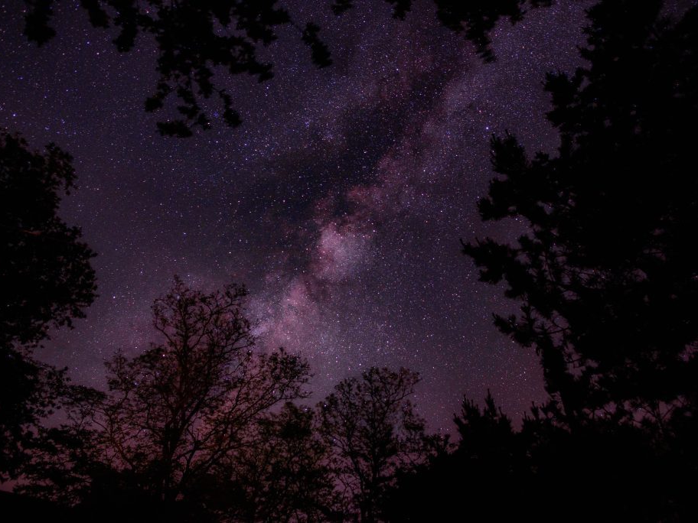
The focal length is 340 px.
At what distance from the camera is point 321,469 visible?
62.7 feet

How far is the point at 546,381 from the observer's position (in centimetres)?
930

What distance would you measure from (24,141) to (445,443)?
695 inches

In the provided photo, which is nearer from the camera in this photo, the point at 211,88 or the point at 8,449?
the point at 211,88

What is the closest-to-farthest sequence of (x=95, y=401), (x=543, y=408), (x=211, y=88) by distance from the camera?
(x=211, y=88) → (x=543, y=408) → (x=95, y=401)

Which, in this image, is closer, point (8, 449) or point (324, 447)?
point (8, 449)

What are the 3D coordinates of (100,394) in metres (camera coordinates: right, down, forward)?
(-10.20, 5.52, 14.27)

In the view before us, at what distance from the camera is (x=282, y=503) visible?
56.9 ft

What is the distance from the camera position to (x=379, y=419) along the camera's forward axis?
873 inches

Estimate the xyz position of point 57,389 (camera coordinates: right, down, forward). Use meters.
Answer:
(-10.96, 4.85, 13.12)

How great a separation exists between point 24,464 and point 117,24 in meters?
14.9

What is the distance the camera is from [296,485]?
1842 centimetres

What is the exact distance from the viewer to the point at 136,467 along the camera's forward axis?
14.3m

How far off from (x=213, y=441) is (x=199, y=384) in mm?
2550

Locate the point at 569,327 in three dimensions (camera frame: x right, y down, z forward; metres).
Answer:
(6.15, 1.85, 9.14)

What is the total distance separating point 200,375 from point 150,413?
240 cm

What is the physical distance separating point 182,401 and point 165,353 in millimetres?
2260

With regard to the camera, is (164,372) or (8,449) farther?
(164,372)

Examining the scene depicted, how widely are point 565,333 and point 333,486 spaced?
53.9 feet

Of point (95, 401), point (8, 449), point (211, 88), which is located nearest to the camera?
point (211, 88)

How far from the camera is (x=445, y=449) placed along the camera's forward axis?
34.0 ft

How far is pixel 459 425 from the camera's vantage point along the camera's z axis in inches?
401

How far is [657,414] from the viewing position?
24.7 feet
